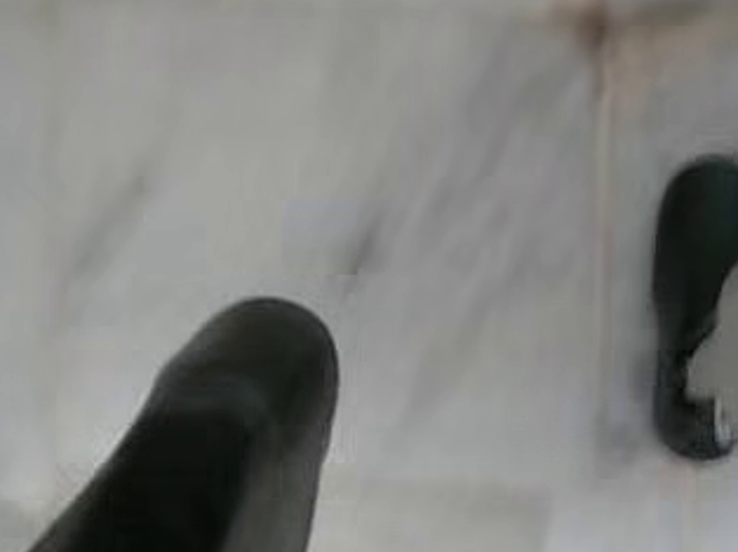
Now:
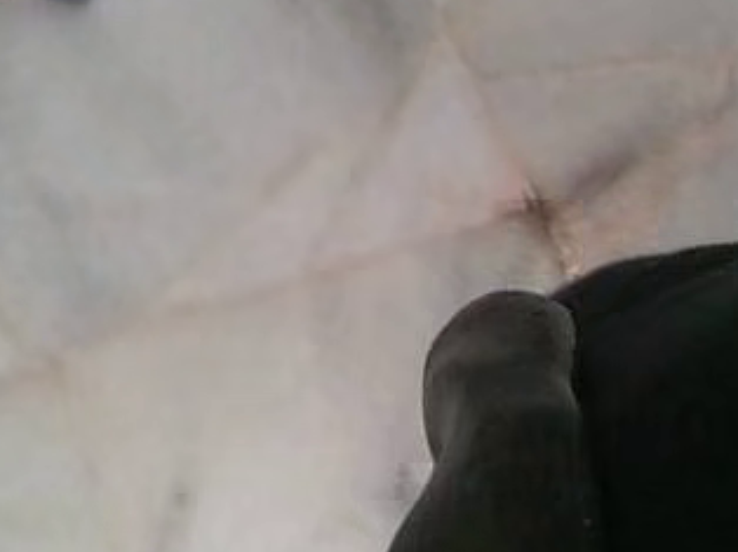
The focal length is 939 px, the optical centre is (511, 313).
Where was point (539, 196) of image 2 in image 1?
[602, 11]
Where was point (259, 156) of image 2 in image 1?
out of view
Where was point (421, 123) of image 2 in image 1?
out of view
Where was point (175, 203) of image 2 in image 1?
out of view
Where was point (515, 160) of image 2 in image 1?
out of view
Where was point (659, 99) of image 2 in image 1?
out of view
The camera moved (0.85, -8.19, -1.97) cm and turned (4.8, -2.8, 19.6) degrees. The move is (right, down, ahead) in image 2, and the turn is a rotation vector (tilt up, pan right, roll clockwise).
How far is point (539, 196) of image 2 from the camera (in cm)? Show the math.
Same point in image 1: (602, 11)
Lens distortion: small
Corrected for the turn = (602, 11) rotated by (-4.8, 2.8, -19.6) degrees = (553, 73)
Shift in y = 73 − 196 = -123 px
Pixels from centre = 73 − 313 = -240 px
Depth = (focal length × move down − pixels from centre × move ahead) / shift = (939 × (-8.19) − (-240) × (-1.97)) / (-123) = (-7690.41 − 472.8) / (-123) = -8163.21 / (-123) = 66.4 cm
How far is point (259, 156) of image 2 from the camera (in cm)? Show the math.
Same point in image 1: out of view, so can't triangulate
Estimated depth ≈ 66.5 cm
